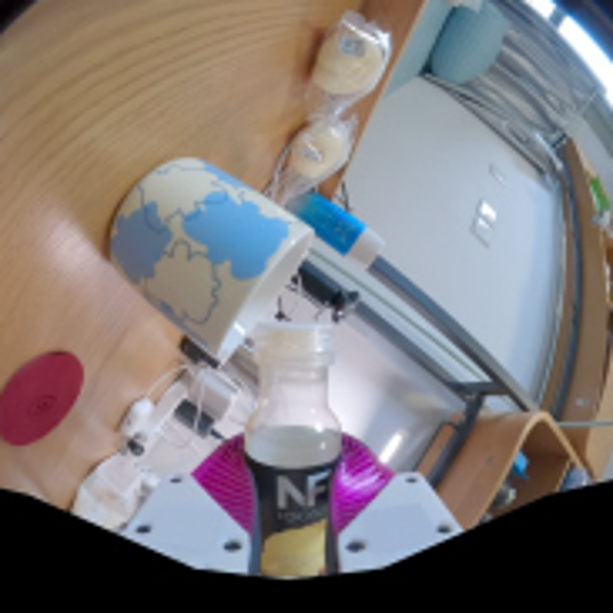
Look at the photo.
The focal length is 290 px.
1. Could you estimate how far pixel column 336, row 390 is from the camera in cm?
57.7cm.
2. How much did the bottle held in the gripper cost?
I can't tell what the bottle cost from a photo.
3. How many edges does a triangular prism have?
A triangular prism has nine edges.
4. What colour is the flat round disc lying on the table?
The flat round disc is a dark pinkish red.
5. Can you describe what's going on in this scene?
A gripper is holding a small bottle with a dark label over a wooden tabletop. Around it are a patterned cup, a round disc, some cables and a couple of pale items in clear wrapping. The view is tilted, and a large pale panel and some shelving or furniture can be seen beyond the table.
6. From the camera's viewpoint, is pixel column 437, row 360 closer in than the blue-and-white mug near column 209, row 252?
No.
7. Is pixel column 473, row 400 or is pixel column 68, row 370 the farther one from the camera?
Pixel column 473, row 400.
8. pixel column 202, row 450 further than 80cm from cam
No.
